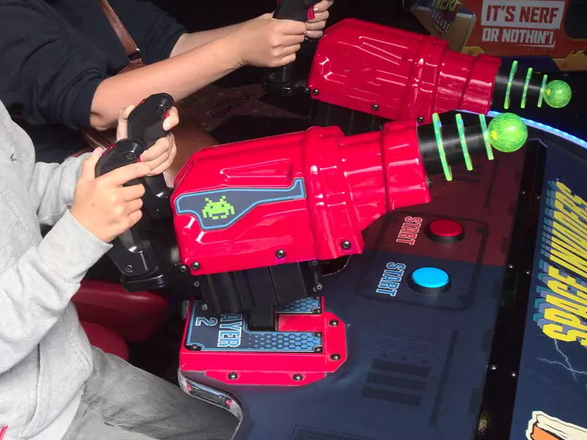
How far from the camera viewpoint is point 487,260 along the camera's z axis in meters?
1.38

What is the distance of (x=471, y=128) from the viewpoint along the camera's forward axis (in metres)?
1.08

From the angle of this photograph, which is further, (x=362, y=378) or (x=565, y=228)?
(x=565, y=228)

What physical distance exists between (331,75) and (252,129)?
187cm

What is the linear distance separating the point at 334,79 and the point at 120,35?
0.56m

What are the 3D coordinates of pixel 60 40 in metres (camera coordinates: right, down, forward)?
(-0.42, -0.32, 1.60)

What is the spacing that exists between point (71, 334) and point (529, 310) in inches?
24.5

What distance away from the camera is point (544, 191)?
5.21 ft

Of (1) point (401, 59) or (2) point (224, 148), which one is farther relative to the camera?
(1) point (401, 59)

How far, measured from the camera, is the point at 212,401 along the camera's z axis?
117 cm

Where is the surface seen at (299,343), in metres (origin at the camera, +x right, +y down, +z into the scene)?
(0.01, 0.15, 1.17)

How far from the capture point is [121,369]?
1386mm

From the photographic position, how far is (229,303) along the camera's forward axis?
1174mm

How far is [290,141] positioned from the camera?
44.5 inches

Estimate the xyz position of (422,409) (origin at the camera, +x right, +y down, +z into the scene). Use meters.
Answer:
(0.15, 0.22, 1.09)

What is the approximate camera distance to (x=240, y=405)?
1.12 meters

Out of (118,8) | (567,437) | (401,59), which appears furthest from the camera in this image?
(118,8)

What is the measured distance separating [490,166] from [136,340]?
0.76m

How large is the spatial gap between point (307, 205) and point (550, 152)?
789mm

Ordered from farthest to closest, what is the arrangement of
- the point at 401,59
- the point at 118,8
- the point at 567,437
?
1. the point at 118,8
2. the point at 401,59
3. the point at 567,437

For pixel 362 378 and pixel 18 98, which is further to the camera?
pixel 18 98

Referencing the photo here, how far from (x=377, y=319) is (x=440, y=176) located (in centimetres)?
39

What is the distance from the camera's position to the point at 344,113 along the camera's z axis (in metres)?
1.62
